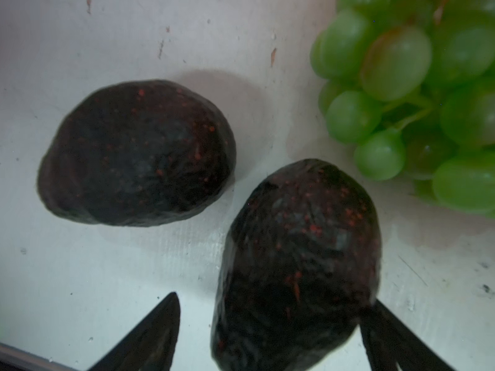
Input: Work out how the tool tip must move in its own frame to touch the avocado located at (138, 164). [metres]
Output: Left 0.043 meters, up 0.061 meters, forward 0.004 meters.
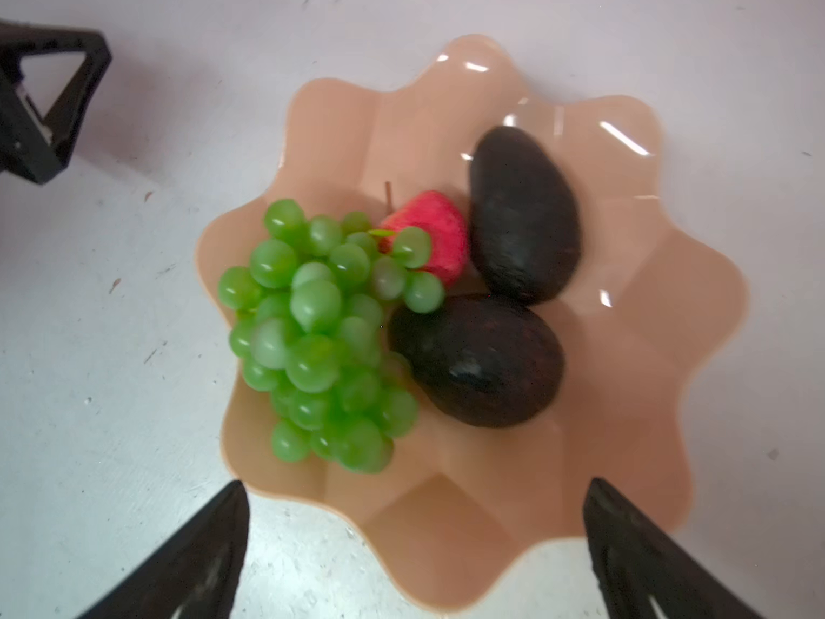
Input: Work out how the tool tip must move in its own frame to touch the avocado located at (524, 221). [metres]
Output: Right 0.053 meters, up 0.036 meters, forward 0.110 meters.
